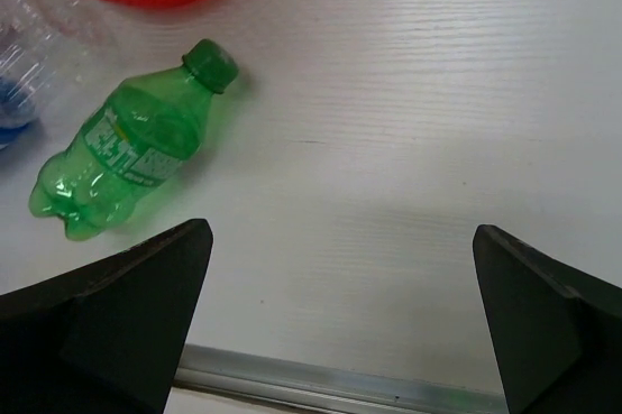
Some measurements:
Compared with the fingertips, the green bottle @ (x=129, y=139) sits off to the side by 0.13 m left.
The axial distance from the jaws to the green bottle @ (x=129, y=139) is 0.10 m.
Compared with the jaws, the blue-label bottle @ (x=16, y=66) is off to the left.
